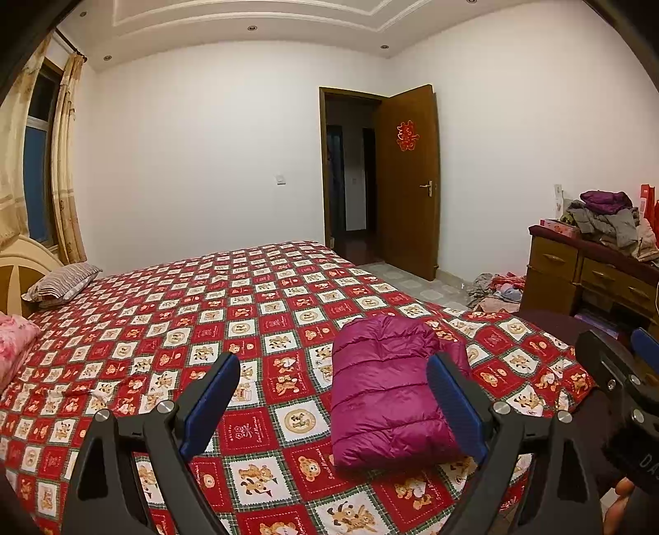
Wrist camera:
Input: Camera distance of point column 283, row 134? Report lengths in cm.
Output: About 186.5 centimeters
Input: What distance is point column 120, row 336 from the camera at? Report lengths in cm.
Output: About 56.4 centimeters
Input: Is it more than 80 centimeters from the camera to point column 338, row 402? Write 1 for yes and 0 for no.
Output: 0
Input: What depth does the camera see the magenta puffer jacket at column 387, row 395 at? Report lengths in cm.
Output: About 31.1 centimeters
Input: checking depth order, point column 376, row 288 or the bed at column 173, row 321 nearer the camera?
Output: The bed at column 173, row 321
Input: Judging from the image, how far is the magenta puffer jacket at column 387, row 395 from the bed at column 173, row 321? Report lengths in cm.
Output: About 64.3 centimeters
